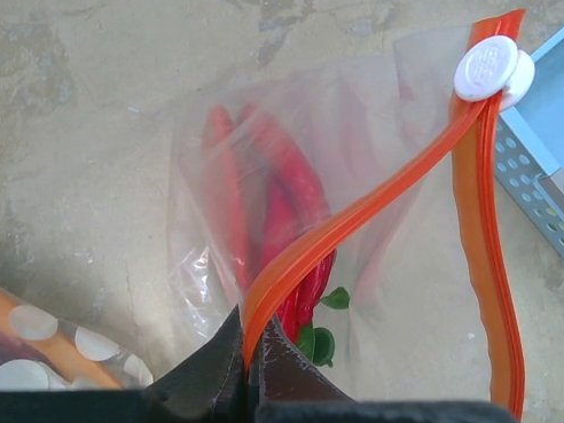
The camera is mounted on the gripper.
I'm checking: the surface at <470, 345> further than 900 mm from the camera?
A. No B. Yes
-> A
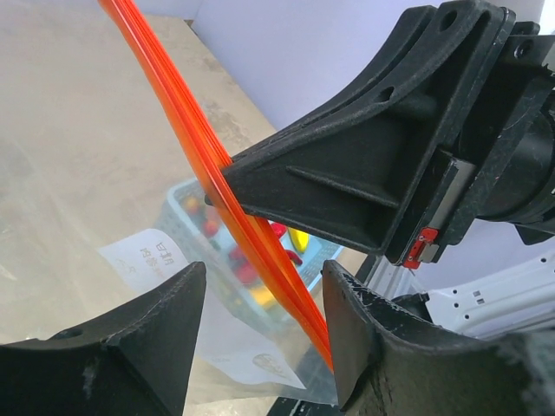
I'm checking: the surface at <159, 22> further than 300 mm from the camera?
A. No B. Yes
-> B
